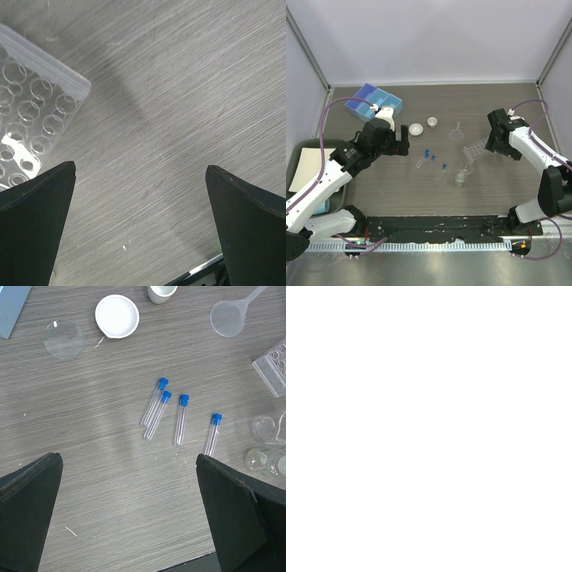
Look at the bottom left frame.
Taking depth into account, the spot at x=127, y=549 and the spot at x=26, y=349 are 34.2 cm apart.
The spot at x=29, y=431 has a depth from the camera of 33.9 cm.
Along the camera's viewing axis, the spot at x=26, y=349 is 34.2 cm out.
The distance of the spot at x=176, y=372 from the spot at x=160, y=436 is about 10.7 cm.
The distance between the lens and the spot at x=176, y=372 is 38.5 cm.
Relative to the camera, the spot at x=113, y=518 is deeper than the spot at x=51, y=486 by 23.0 cm.
